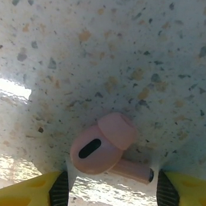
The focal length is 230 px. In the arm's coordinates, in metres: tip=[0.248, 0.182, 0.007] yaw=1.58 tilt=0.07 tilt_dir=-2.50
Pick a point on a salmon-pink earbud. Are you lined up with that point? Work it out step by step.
Salmon-pink earbud: pixel (102, 149)
Spot straight below the gripper: (112, 183)
Offset right in the image ≈ -0.003 m
Offset up in the image ≈ 0.022 m
Image right, in the arm's axes = (cos(yaw), sin(yaw)) = (cos(1.58), sin(1.58)) = (-0.009, 1.000)
Image up, in the arm's axes = (-sin(yaw), cos(yaw)) = (-1.000, -0.009)
Move = offset right × image right + offset up × image up = -0.003 × (-0.009, 1.000) + 0.022 × (-1.000, -0.009) = (-0.022, -0.003) m
Goal = tip + move = (0.248, 0.182) + (-0.022, -0.003) = (0.226, 0.179) m
Distance to move = √((-0.022)² + (-0.003)²) = 0.022 m
Lined up (within 0.02 m)? 0.022 ≥ 0.02, so no
